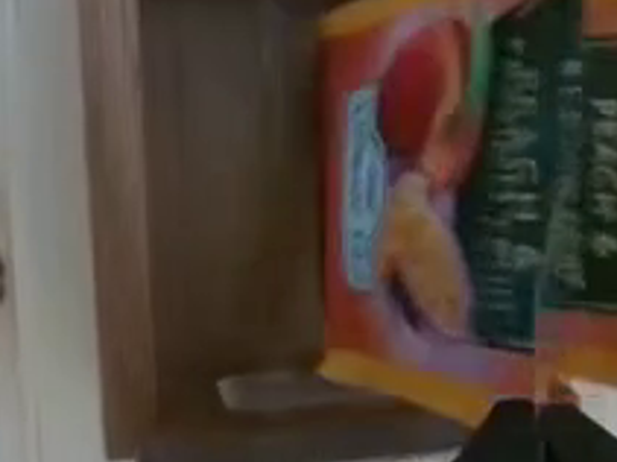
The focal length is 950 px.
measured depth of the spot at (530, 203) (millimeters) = 135
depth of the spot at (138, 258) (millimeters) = 148
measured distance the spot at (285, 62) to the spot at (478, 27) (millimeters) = 59
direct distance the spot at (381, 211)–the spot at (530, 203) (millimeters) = 35
